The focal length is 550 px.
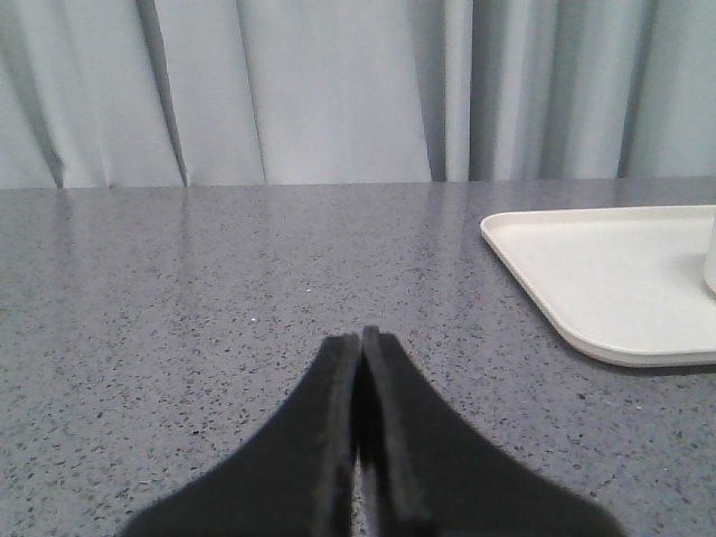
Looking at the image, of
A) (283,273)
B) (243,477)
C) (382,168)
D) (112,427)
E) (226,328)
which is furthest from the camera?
(382,168)

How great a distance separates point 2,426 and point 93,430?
0.041m

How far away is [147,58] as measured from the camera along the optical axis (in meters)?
0.538

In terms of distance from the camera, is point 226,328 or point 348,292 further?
point 348,292

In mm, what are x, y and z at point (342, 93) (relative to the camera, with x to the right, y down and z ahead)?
(-16, -154, 562)

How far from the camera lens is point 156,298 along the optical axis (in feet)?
1.163

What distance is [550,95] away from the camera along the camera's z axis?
0.594 meters

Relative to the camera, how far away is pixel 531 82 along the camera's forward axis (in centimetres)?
57.5

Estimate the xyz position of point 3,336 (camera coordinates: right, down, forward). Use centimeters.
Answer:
(-20.1, 5.2, 31.3)

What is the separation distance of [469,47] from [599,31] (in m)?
0.137

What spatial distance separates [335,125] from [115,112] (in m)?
0.221

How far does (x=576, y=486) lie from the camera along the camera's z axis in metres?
0.205

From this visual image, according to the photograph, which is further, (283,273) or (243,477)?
(283,273)

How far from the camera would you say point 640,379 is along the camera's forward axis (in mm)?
265

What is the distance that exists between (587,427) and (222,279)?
0.247 meters

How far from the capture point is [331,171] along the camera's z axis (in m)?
0.600

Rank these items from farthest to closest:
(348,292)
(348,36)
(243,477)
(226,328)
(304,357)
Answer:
1. (348,36)
2. (348,292)
3. (226,328)
4. (304,357)
5. (243,477)

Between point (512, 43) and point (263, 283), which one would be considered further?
point (512, 43)

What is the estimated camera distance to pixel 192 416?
9.64 inches

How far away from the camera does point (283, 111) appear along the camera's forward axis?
1.866 ft

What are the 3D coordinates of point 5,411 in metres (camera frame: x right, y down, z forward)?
(-0.161, 0.076, 0.251)

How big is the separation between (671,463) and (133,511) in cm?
20.2

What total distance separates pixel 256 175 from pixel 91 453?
0.404 metres
